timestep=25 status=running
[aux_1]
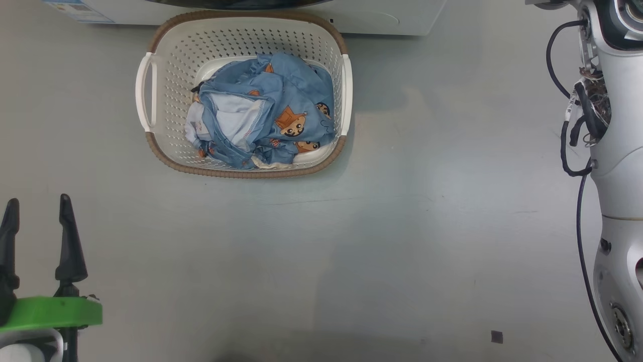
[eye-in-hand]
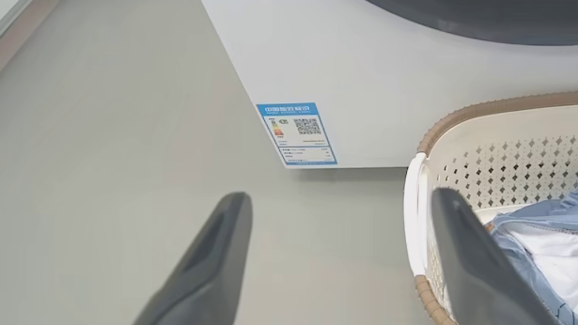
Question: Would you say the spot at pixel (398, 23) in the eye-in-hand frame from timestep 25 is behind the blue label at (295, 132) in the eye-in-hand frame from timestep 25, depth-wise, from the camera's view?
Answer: No

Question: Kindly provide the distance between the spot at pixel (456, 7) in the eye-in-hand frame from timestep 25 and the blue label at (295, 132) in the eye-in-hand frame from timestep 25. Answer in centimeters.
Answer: 24.1

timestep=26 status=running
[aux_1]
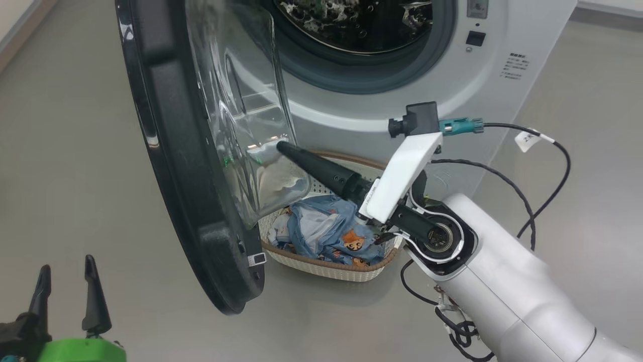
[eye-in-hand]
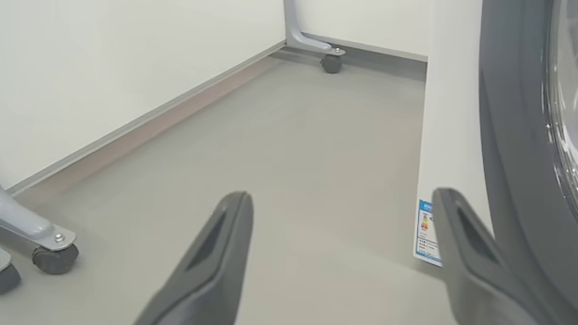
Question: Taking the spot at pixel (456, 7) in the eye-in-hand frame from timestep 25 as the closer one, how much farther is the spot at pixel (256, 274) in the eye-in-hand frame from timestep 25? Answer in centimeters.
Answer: 21.6

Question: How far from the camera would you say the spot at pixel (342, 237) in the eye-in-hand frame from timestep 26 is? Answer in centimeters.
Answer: 74.4

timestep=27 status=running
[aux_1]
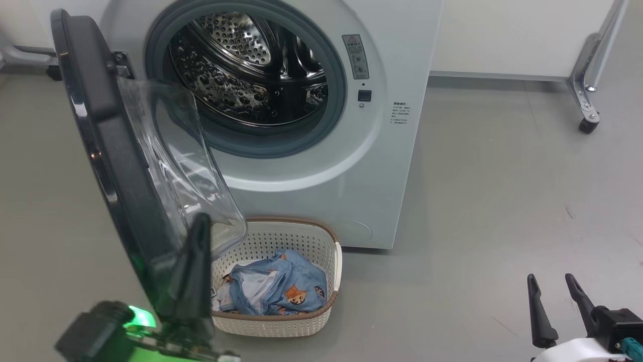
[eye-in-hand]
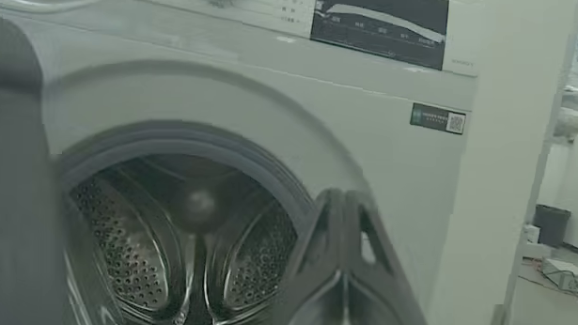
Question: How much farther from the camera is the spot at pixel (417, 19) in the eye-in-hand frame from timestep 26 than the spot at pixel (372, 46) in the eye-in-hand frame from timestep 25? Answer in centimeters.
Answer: 66.4

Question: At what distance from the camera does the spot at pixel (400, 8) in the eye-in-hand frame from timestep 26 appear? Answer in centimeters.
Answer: 105.4

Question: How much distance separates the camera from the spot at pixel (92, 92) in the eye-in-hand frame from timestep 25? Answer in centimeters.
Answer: 77.4

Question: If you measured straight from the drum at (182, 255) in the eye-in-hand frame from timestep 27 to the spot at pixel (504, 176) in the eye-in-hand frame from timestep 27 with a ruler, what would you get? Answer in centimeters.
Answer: 96.1

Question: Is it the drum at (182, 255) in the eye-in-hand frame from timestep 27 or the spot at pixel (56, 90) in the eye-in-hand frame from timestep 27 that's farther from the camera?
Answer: drum at (182, 255) in the eye-in-hand frame from timestep 27

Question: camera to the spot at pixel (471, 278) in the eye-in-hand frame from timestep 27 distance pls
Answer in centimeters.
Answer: 122.5

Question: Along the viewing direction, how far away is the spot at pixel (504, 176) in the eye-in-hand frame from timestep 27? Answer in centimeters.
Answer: 118.7

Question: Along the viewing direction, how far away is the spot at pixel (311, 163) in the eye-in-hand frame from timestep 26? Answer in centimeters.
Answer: 91.0

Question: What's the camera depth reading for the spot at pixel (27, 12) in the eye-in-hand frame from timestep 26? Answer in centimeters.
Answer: 75.5

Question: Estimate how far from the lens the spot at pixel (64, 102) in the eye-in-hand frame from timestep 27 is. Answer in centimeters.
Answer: 43.7

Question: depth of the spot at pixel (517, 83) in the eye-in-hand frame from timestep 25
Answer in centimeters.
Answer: 37.4

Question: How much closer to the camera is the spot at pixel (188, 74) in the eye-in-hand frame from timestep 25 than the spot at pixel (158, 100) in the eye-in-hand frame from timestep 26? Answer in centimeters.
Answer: 29.0

